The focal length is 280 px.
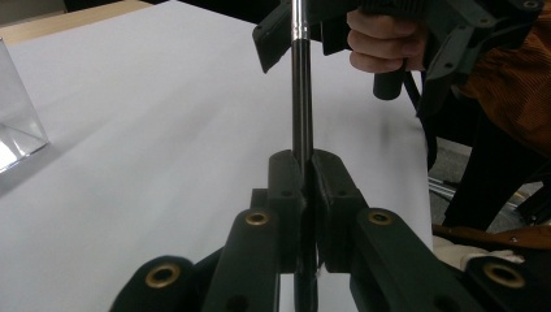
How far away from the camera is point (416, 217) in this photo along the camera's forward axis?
0.791 ft

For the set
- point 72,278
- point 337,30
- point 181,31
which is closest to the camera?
point 72,278

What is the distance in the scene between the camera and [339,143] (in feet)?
0.99

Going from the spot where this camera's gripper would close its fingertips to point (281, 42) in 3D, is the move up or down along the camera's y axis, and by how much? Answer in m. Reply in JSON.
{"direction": "up", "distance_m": 0.078}

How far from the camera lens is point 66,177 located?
21.0 centimetres

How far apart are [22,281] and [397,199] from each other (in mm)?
269

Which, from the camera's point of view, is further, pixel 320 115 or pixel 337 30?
pixel 320 115

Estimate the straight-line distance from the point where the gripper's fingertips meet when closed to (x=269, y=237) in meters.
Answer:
0.05

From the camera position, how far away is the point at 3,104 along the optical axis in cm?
18.7

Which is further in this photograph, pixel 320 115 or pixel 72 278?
pixel 320 115

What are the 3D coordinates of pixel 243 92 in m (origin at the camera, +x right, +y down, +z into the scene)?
(-0.039, -0.077, 0.345)

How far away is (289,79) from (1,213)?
0.32 metres

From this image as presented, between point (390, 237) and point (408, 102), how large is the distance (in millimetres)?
389

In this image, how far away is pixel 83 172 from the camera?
216 millimetres

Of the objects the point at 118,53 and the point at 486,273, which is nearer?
the point at 486,273

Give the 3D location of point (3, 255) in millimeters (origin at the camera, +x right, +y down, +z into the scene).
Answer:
(-158, 58, 163)

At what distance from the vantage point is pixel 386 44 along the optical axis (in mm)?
205

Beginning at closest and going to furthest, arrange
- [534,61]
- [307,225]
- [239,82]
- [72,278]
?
[307,225] < [72,278] < [534,61] < [239,82]

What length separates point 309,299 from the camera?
0.09 m

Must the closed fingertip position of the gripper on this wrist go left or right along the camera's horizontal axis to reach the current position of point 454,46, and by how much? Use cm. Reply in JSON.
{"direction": "right", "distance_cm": 7.4}

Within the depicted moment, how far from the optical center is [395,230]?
6.6cm

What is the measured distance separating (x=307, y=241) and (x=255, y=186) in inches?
5.97

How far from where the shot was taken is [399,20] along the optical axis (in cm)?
19.0

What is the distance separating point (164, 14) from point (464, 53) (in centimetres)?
50.1

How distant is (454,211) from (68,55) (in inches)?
24.75

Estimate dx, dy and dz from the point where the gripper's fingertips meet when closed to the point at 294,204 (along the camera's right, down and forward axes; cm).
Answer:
(-0.5, 0.6, -3.6)

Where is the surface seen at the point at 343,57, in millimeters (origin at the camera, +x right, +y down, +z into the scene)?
(116, -169, 483)
